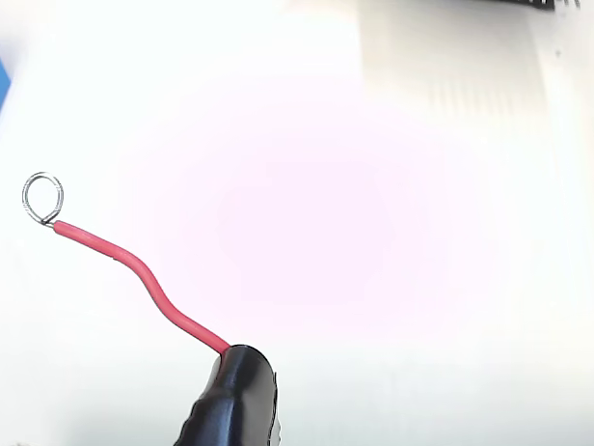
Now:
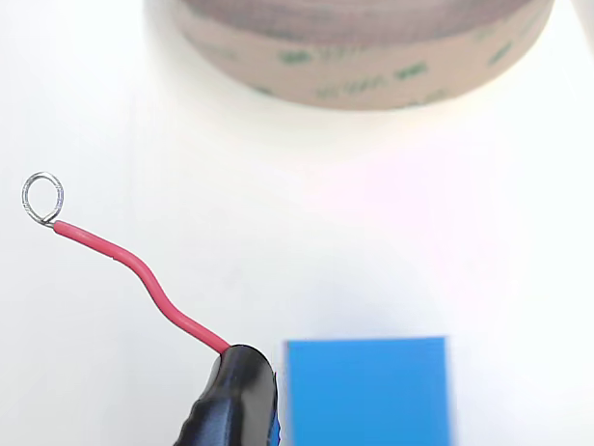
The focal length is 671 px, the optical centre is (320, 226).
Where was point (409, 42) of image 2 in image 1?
out of view
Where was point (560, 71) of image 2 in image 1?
out of view
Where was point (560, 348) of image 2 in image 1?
[114, 89]
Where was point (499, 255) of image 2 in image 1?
[94, 27]
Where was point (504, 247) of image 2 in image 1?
[100, 22]
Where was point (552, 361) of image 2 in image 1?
[103, 97]
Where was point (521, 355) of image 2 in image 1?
[80, 91]
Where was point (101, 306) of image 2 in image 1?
out of view
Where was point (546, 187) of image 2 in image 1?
out of view
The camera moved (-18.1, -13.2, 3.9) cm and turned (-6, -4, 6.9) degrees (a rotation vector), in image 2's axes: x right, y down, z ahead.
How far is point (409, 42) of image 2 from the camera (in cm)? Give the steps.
In image 1: out of view, so can't triangulate
Estimated depth ≈ 24.6 cm
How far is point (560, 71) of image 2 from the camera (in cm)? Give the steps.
In image 1: out of view, so can't triangulate
Estimated depth ≈ 29.2 cm
